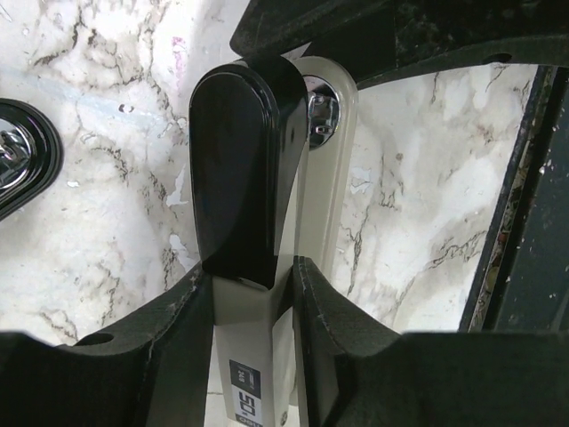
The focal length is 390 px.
Tell me which of the surface at 105,268 and the surface at 483,326 sits nearer to the lens. Answer in a sentence.
In this photo, of the surface at 105,268 and the surface at 483,326, the one closer to the camera is the surface at 105,268.

Looking at this photo, what's the depth of the surface at 563,239? Measure in m. Answer in a sentence.
The estimated depth of the surface at 563,239 from the camera is 0.242 metres.

Say the depth of the surface at 332,178. Measure in m. Answer in a sentence.
Looking through the camera, the surface at 332,178 is about 0.148 metres away.

Please estimate how far the surface at 84,196 lies from the surface at 483,326. Measure in m. Answer in a sentence.
Taking depth into account, the surface at 84,196 and the surface at 483,326 are 0.230 metres apart.

What's the z-distance of the surface at 44,288 from the camera? Measure in m. Answer in a sentence.
The scene depth at the surface at 44,288 is 0.166 metres.

What's the depth to the surface at 84,196? Measure in m. Answer in a sentence.
The photo places the surface at 84,196 at a depth of 0.167 metres.

What's the distance to the surface at 480,289 from the camera position? Measure in m. Answer in a sentence.
From where the picture was taken, the surface at 480,289 is about 0.230 metres away.

